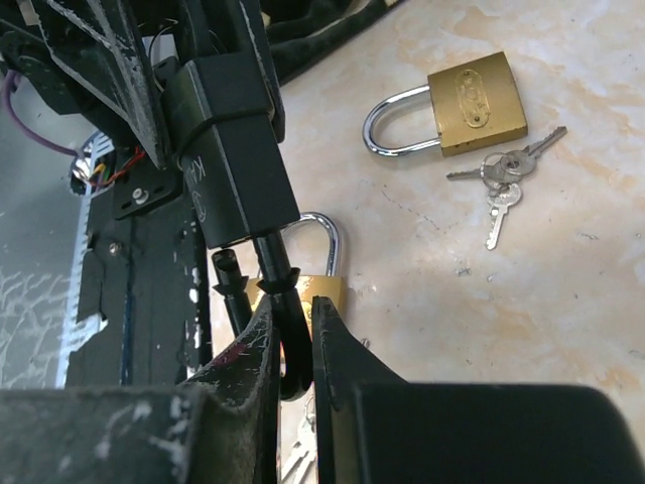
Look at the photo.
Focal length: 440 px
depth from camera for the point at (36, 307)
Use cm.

36.7 cm

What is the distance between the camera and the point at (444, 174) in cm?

27.4 cm

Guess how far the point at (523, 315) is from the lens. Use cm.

21.9 cm

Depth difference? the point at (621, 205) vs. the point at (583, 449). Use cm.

19.3 cm

